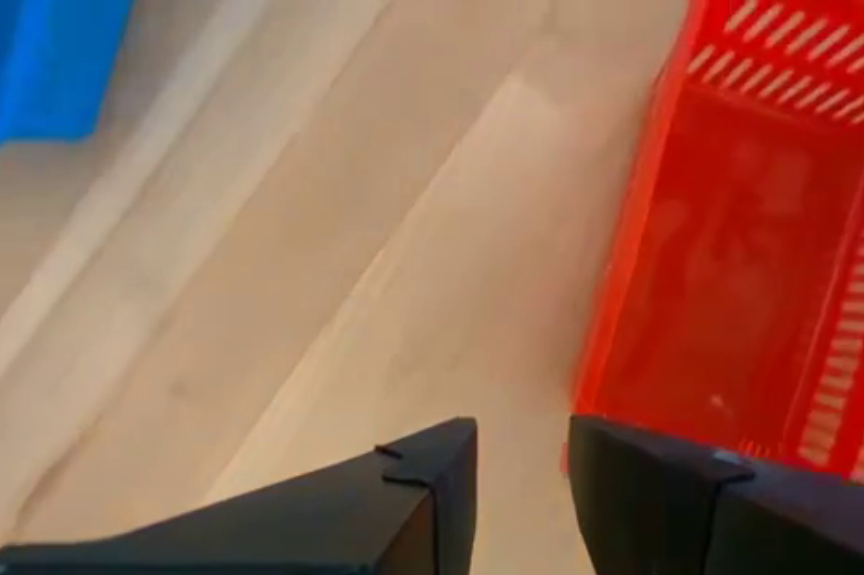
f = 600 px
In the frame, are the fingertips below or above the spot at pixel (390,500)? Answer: Above
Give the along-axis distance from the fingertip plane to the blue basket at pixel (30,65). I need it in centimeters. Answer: 7.9 cm
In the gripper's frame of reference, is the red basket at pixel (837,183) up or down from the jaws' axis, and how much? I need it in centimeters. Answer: Up: 3.2 cm
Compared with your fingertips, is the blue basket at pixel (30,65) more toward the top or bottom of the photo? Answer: Top
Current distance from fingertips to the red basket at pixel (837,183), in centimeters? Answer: 19.7 cm
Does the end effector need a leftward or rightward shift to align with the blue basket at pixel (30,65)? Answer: Left
